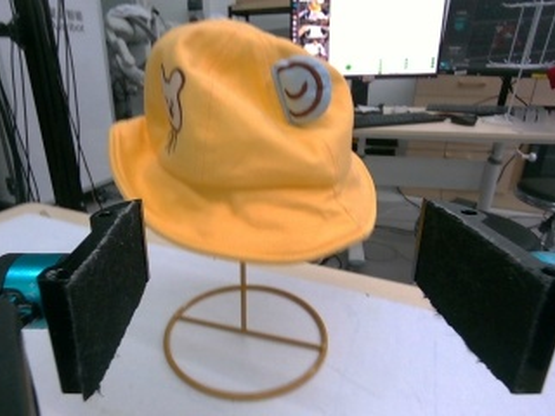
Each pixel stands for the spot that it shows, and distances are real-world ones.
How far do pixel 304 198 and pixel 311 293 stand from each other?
0.235 m

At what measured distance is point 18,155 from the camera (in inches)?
46.24

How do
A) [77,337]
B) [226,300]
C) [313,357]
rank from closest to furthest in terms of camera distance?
[77,337] → [313,357] → [226,300]

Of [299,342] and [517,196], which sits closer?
[299,342]

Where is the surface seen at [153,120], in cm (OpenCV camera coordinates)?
(-8.5, -6.0, 25.2)

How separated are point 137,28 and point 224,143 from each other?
9.577 ft

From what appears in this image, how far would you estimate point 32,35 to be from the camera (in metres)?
1.166

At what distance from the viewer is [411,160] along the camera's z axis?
188.8 centimetres

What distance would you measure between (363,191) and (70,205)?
1.415m

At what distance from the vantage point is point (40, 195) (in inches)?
73.76

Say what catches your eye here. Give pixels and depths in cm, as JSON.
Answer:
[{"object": "stand", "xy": [245, 342], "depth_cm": 36.2}, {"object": "hat", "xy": [241, 144], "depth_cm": 21.7}]

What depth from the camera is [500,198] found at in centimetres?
238.5

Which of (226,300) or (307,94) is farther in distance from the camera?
(226,300)

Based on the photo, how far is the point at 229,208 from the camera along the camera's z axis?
22.5 centimetres

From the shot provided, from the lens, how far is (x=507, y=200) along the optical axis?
2.381 metres

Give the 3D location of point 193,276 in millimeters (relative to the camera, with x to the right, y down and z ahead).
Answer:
(-106, 86, 464)

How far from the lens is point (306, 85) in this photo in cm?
23.5
